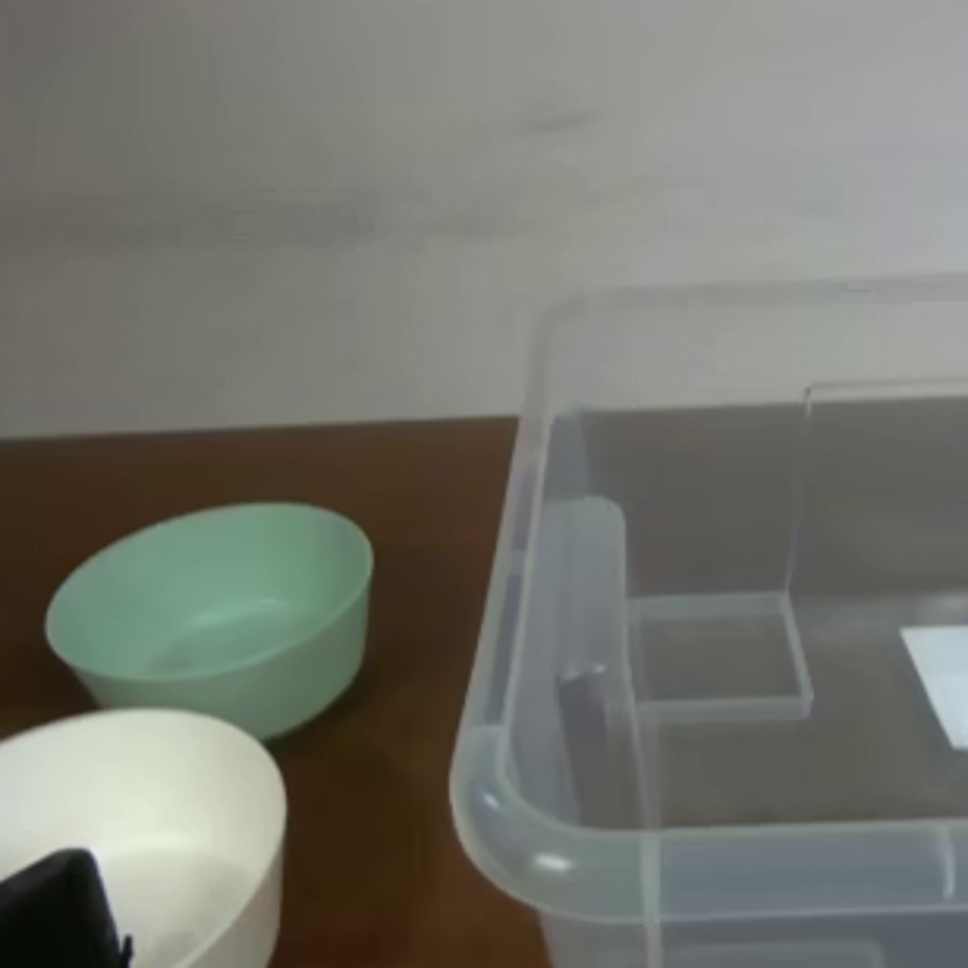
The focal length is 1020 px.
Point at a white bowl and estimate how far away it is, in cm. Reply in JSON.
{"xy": [146, 787], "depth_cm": 31.5}
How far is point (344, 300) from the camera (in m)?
0.601
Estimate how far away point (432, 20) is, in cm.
53.0
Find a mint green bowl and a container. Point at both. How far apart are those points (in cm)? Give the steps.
Mint green bowl: pixel (209, 617), depth: about 43.2 cm
Container: pixel (935, 627), depth: about 41.1 cm
Offset in the image plane: about 30.1 cm
Depth offset = 43.2 - 41.1 = 2.1 cm
Straight-line distance = sqrt(offset in the image plane^2 + depth offset^2) = sqrt(30.1^2 + 2.1^2) = 30.2 cm
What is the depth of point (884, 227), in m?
0.577
